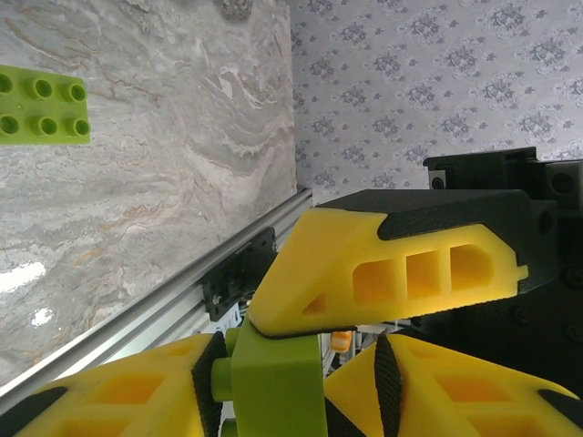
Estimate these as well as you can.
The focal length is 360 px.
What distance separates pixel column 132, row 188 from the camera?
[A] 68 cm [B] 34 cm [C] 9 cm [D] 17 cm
B
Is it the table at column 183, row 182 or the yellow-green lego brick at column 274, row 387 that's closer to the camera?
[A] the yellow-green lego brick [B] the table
A
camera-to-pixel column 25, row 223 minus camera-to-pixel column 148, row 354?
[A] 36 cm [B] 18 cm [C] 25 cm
B
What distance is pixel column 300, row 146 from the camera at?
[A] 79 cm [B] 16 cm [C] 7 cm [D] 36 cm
A
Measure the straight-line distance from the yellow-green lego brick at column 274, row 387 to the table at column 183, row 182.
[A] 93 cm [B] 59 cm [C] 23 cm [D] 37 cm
D
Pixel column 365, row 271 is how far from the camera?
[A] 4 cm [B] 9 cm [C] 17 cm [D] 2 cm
B
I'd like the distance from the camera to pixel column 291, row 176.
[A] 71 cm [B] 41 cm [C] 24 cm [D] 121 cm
A
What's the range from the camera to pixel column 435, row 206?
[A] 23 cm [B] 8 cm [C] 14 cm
B
